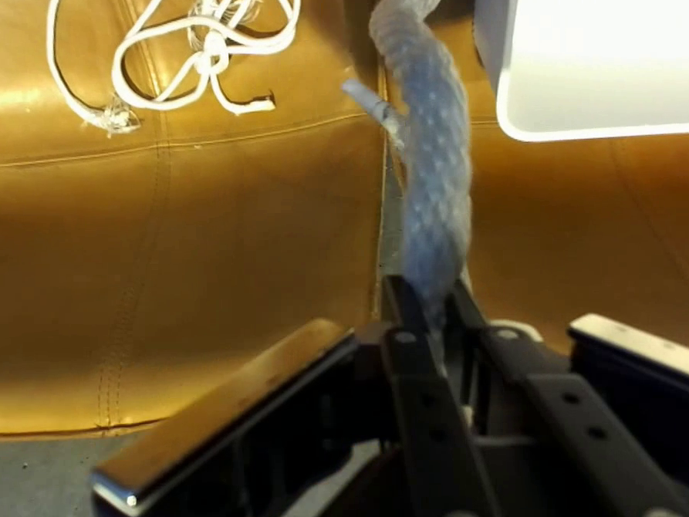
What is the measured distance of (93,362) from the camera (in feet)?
1.276

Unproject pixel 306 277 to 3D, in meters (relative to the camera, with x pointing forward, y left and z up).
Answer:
(0.410, 0.028, -0.014)

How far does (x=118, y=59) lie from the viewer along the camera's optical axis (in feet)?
1.612

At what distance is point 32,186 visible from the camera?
51.0cm

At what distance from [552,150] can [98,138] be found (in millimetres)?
417

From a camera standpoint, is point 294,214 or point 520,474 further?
point 294,214

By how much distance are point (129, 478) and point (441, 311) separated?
9.0cm

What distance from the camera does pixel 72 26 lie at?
1.562ft

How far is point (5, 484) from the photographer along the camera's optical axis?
1.583 ft

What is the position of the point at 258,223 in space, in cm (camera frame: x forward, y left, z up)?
(46.0, 7.0, 2.9)

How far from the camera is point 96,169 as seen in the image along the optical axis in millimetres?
527

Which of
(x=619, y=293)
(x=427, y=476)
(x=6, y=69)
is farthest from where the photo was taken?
(x=6, y=69)

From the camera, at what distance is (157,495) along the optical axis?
0.263 ft

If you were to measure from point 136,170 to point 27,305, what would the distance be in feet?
0.530

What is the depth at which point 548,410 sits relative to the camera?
0.307 ft

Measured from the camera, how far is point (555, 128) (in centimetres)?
39.1

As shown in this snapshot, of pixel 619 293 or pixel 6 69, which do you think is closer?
pixel 619 293

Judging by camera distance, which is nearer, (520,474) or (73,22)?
(520,474)

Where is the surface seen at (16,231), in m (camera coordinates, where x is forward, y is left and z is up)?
(0.478, 0.281, 0.023)

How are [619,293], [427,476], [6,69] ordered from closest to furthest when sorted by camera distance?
[427,476], [619,293], [6,69]

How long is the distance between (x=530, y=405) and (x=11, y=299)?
442mm

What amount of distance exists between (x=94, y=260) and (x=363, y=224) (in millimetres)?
221

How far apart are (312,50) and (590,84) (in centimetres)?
22.8
